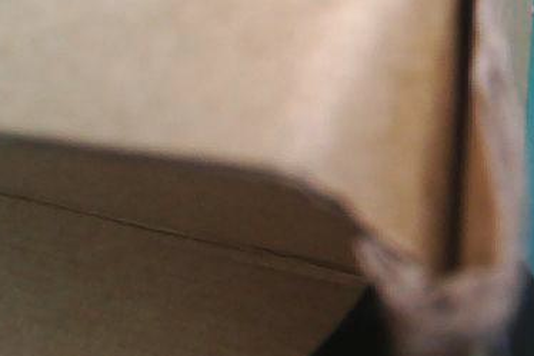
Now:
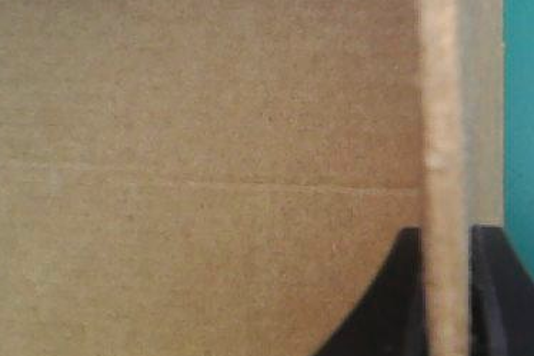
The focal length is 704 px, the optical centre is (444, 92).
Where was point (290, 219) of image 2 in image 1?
out of view
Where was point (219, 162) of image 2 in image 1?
out of view
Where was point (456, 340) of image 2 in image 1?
moved
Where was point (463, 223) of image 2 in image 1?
moved
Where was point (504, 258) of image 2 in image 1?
on the gripper
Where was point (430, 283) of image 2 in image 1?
moved
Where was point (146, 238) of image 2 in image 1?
out of view
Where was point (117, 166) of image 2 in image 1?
out of view
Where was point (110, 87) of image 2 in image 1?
out of view
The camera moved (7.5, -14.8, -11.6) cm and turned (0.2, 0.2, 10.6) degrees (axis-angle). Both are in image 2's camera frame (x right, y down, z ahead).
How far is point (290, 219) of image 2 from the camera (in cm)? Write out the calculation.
In image 1: out of view, so can't triangulate
Depth by eye ≈ 17.6 cm
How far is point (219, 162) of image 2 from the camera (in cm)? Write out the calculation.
In image 1: out of view, so can't triangulate
Depth by eye ≈ 17.7 cm
